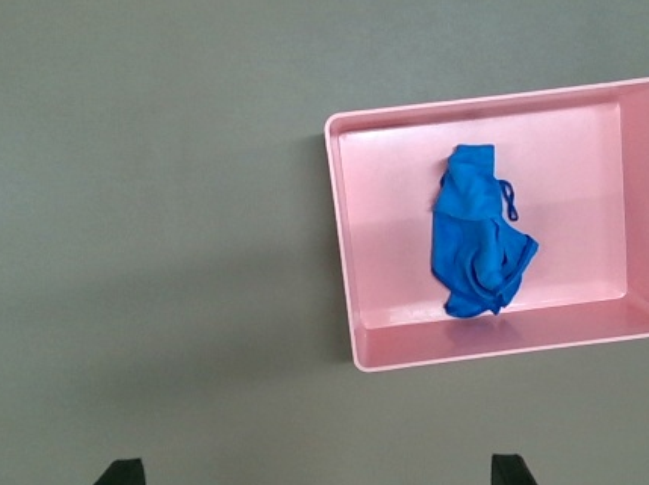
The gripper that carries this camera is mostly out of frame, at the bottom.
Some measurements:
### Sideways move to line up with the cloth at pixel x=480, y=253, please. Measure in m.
right by 0.138 meters

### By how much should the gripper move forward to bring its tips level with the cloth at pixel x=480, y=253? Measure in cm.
around 42.8 centimeters

